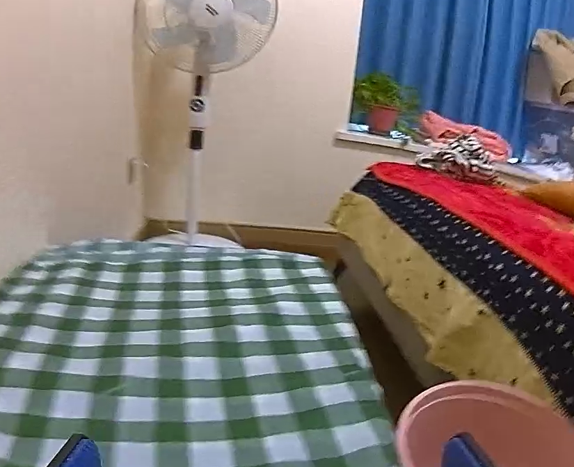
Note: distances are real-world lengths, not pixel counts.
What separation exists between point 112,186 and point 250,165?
0.67 metres

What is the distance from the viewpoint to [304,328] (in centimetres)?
49.4

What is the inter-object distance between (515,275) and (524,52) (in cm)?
242.1

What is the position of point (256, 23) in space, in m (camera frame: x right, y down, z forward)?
(-0.092, -0.695, 1.285)

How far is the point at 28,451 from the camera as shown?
0.26m

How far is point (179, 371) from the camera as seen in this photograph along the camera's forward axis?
393mm

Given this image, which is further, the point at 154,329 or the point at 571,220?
the point at 571,220

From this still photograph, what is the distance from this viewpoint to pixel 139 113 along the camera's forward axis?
1.41m

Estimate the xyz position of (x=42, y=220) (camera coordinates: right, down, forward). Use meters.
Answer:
(-0.421, -0.038, 0.660)

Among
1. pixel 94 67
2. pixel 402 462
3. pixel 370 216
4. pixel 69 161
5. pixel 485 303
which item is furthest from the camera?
pixel 370 216

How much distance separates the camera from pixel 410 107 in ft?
6.65

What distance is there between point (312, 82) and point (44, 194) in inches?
47.98

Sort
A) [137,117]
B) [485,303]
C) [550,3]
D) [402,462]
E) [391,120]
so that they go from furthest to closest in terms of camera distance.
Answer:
[550,3] → [391,120] → [137,117] → [485,303] → [402,462]

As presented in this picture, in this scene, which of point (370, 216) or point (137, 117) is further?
point (137, 117)

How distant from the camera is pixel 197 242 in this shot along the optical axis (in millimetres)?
1558

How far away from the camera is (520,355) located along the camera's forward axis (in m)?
0.49

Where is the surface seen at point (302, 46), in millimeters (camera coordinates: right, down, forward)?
(64, -745, 1584)

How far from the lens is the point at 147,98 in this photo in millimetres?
1511

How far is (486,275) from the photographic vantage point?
2.005 feet

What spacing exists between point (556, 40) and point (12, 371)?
115.90 inches

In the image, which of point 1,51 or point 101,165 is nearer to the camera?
point 1,51

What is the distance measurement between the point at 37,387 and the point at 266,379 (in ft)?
0.73

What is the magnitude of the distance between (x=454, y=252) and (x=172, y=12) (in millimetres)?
1063
